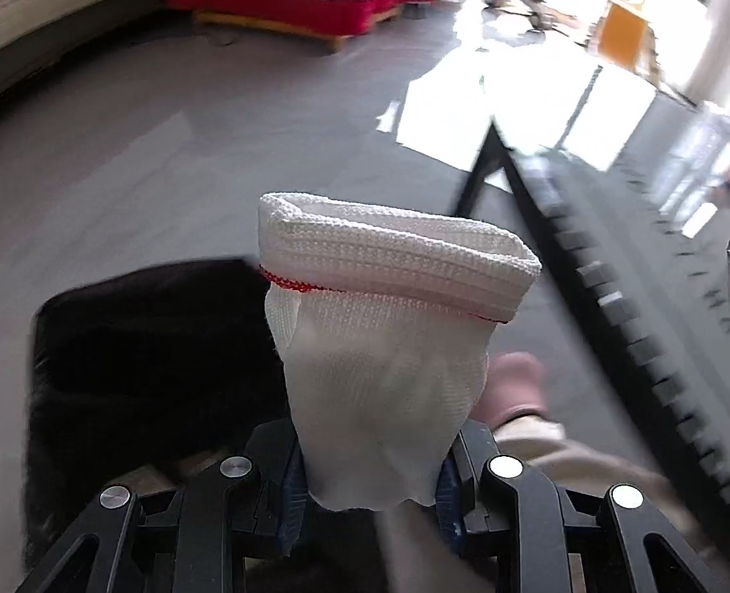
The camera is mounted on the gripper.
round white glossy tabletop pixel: Not in frame.
distance from the spot at (139, 304) to the pink slipper at pixel (514, 389) (metres): 0.487
nearer the camera, the spot at (301, 207) or the grey floor at pixel (121, 160): spot at (301, 207)
distance the spot at (444, 297) to the white knitted sock at pixel (389, 356) (metres): 0.015
the spot at (347, 16) depth (from camera) (metres): 1.123
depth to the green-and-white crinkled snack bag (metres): Green-and-white crinkled snack bag not found.
